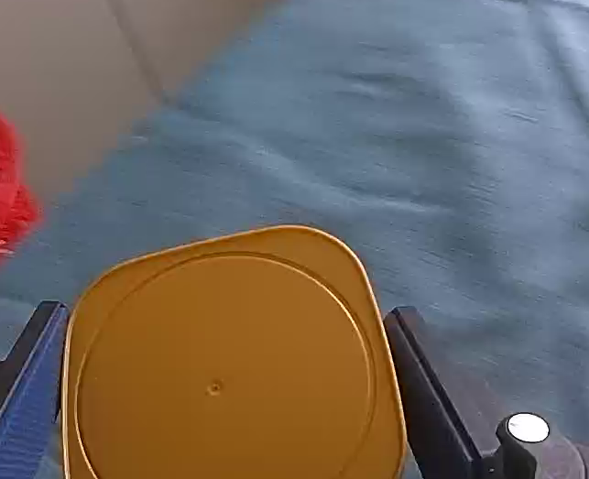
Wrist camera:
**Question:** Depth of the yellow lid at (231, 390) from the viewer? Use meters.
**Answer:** Approximately 0.097 meters.

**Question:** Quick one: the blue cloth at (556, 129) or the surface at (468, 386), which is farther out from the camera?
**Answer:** The farther one is the blue cloth at (556, 129).

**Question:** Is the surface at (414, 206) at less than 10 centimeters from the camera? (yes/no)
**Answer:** No.

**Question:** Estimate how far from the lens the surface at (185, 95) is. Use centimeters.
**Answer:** The camera is 29.0 centimeters from the surface at (185, 95).

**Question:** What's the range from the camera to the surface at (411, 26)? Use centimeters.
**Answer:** 29.1 centimeters from the camera.

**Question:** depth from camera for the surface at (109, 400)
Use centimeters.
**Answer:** 9.8 centimeters from the camera.

